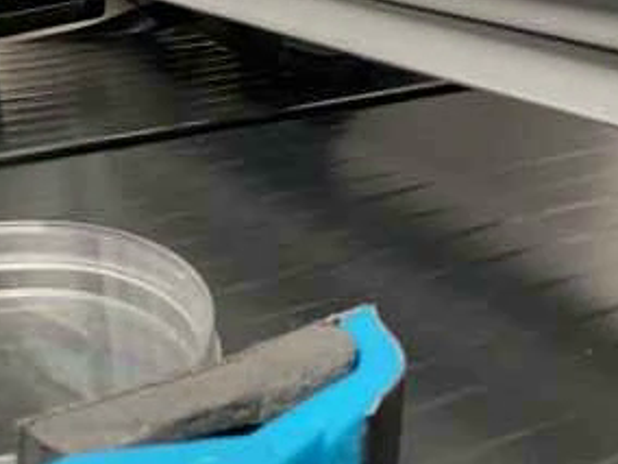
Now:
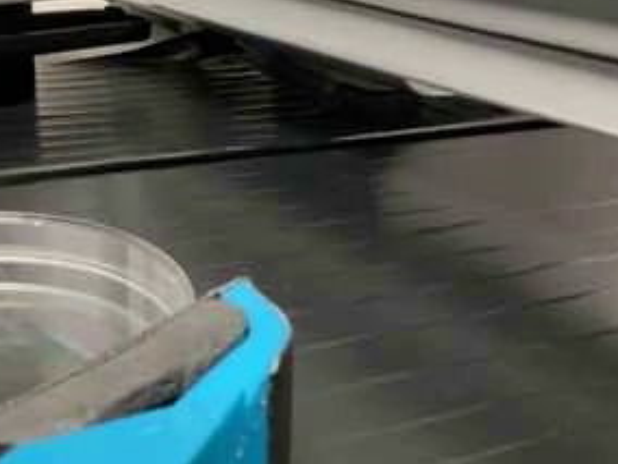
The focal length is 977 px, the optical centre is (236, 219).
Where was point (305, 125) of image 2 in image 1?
[258, 95]
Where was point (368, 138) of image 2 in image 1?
[317, 106]
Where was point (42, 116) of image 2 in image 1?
[4, 100]
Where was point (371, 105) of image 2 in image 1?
[317, 73]
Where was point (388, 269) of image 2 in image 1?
[334, 237]
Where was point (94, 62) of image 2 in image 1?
[51, 40]
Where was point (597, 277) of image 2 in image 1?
[537, 233]
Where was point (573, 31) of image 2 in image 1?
[495, 6]
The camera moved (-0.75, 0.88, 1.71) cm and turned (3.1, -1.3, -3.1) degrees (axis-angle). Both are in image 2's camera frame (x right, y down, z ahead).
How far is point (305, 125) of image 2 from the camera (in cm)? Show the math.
Same point in image 1: (258, 95)
Lens distortion: small
Without the rotation = (258, 95) rotated by (-3.1, 1.3, 3.1) degrees = (285, 150)
Parallax in y = 150 - 125 = 25 px
Pixels from centre = 150 - 219 = -69 px
Depth = (focal length * move down - pixels from centre * move ahead) / parallax = (977 * 0.88 - (-69) * 1.71) / 25 = (859.76 - (-117.99)) / 25 = 977.75 / 25 = 39.1 cm
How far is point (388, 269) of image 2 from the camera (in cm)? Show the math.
Same point in image 1: (334, 237)
Lens distortion: small
Without the rotation = (334, 237) rotated by (-3.1, 1.3, 3.1) degrees = (354, 296)
Parallax in x = 354 - 388 = -34 px
Pixels from centre = 354 - 236 = 118 px
Depth = (focal length * move right - pixels from centre * move ahead) / parallax = (977 * (-0.75) - 118 * 1.71) / (-34) = (-732.75 - 201.78) / (-34) = -934.53 / (-34) = 27.5 cm
